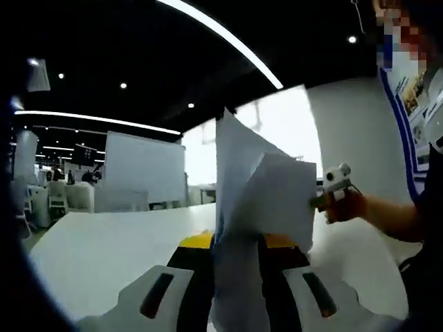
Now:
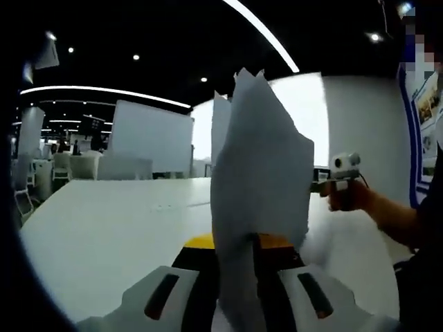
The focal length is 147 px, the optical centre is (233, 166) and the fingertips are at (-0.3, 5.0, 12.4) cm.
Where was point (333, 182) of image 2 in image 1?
[331, 193]
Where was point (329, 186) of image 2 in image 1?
[328, 197]
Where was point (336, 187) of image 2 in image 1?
[334, 197]
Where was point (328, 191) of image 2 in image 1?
[327, 202]
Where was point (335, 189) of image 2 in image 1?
[333, 200]
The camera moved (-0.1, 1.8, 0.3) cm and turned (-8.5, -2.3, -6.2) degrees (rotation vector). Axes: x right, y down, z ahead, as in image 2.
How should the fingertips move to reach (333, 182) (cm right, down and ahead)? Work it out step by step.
Match in image 1: (331, 193)
Lens distortion: too large to triangulate
Estimated depth: about 26.7 cm
Right of the camera: about 22.1 cm
Down from the camera: about 3.6 cm
From the fingertips = (right, down, depth) - fingertips = (22.1, 3.6, 26.7) - (-0.3, 5.0, 12.4) = (22.4, -1.4, 14.3) cm
Between the fingers? no
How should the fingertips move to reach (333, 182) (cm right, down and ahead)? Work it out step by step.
Match in image 1: (331, 193)
Lens distortion: too large to triangulate
Estimated depth: about 26.9 cm
Right of the camera: about 22.3 cm
Down from the camera: about 3.4 cm
From the fingertips = (right, down, depth) - fingertips = (22.3, 3.4, 26.9) - (-0.3, 5.0, 12.4) = (22.6, -1.6, 14.5) cm
Between the fingers? no
